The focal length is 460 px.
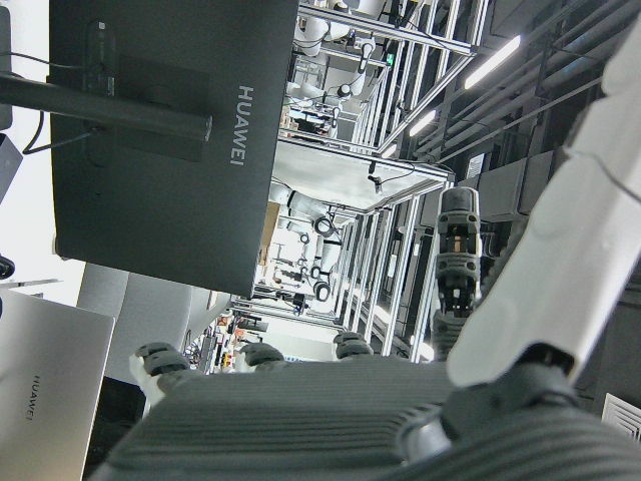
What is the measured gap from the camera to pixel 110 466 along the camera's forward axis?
0.079 m

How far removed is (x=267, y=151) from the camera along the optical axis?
651mm

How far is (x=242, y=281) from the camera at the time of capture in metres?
0.735

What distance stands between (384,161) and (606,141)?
7.040 feet

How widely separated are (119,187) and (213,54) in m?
0.240

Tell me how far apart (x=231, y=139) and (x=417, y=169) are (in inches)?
65.40

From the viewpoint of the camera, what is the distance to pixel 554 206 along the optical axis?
0.085 meters

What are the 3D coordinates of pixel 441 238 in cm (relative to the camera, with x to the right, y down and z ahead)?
(5.9, -0.2, 22.9)

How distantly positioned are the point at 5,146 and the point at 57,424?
44.2 cm

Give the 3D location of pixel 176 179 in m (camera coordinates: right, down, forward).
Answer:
(-0.209, -0.092, 0.670)

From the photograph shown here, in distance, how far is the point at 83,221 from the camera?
2.340 ft

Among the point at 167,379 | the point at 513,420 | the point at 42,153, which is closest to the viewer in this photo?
the point at 513,420

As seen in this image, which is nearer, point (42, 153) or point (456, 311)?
point (456, 311)

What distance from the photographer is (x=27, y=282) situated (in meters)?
0.856

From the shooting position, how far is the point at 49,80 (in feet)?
2.094

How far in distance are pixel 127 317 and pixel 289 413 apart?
6.006 ft

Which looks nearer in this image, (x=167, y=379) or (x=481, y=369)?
(x=481, y=369)

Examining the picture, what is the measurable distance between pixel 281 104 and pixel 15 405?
0.644 metres

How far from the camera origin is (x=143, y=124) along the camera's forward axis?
560 mm

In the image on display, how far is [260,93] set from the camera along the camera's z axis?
62.0cm

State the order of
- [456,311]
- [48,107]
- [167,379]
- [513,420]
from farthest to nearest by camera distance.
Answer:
[48,107], [456,311], [167,379], [513,420]

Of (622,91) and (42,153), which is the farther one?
(42,153)

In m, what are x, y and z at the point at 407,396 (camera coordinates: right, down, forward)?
(0.017, 0.030, 0.093)
